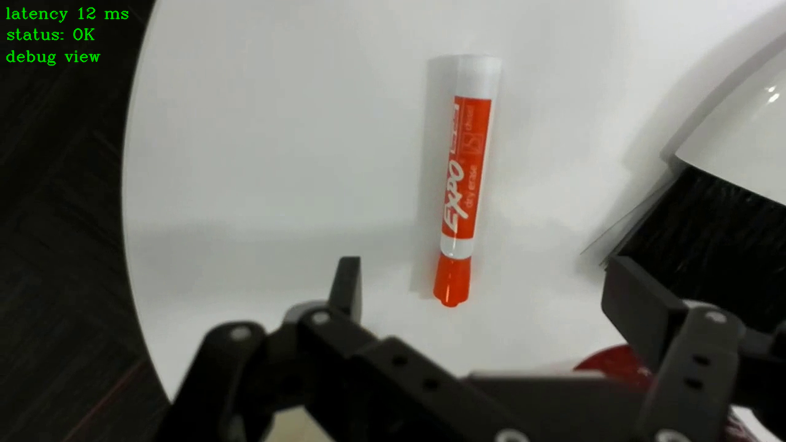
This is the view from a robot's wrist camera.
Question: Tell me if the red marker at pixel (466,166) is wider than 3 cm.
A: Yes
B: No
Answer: B

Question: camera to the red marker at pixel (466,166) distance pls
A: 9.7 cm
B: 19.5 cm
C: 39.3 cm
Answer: B

